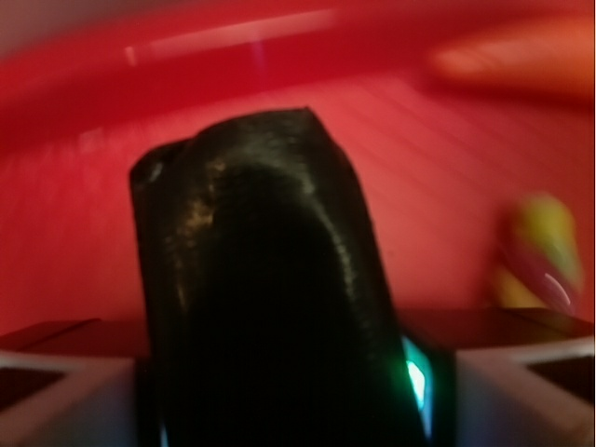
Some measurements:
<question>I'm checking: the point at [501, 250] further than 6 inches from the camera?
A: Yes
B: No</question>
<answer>B</answer>
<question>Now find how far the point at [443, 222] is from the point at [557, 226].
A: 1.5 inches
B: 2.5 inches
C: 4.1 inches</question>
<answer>A</answer>
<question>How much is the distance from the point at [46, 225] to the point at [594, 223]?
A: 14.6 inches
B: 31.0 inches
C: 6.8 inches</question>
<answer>C</answer>
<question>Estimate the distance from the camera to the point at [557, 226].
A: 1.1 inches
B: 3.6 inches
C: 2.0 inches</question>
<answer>B</answer>
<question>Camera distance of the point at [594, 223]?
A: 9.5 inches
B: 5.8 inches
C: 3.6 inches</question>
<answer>C</answer>
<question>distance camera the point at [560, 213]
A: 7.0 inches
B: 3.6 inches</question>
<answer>B</answer>
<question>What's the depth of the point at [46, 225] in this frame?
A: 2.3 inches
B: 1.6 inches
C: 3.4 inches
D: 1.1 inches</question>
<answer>C</answer>
